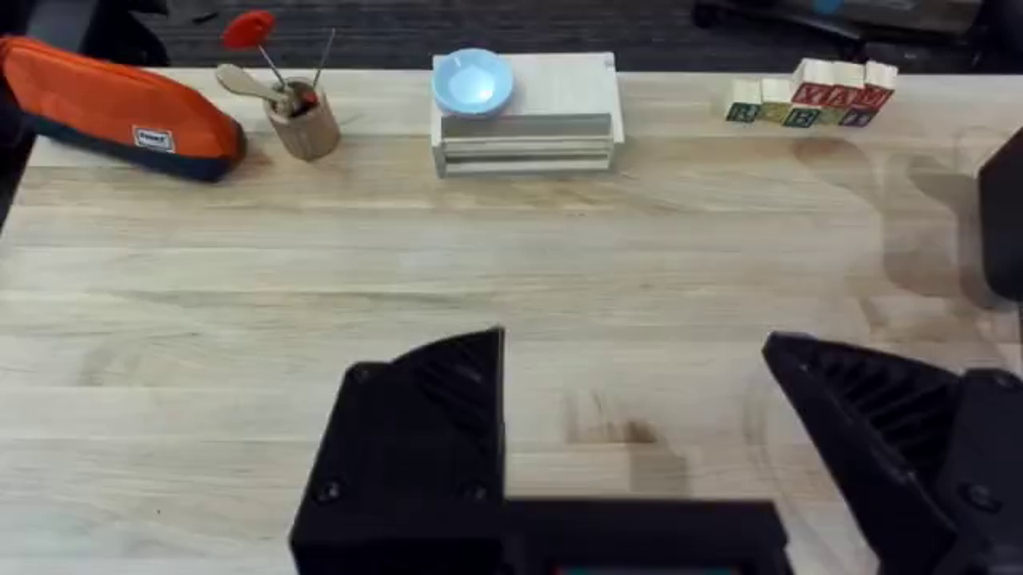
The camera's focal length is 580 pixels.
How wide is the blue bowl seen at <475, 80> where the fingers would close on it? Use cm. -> about 7.9 centimetres
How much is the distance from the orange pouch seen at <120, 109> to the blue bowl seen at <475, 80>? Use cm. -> about 33.7 centimetres
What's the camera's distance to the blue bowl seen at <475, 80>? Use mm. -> about 570 millimetres
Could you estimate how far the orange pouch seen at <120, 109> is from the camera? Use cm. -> about 55.0 centimetres
